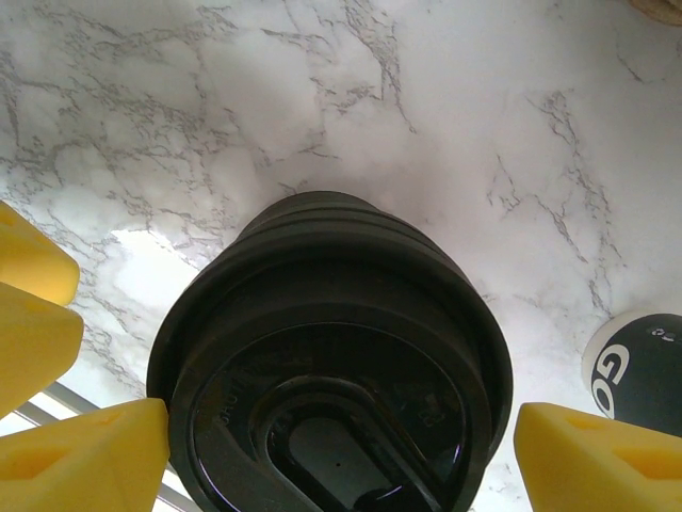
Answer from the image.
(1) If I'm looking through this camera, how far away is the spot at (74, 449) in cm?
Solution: 6.8 centimeters
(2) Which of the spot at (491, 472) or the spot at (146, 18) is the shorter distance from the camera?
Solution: the spot at (146, 18)
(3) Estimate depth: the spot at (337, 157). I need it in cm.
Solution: 19.4 centimeters
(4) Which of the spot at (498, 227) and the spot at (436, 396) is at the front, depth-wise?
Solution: the spot at (436, 396)
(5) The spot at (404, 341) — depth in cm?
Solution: 8.2 centimeters
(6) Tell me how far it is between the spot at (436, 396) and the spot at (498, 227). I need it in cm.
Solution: 14.2 centimeters
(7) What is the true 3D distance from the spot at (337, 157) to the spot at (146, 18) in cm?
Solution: 9.9 centimeters
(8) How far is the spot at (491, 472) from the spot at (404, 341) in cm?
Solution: 20.8 centimeters
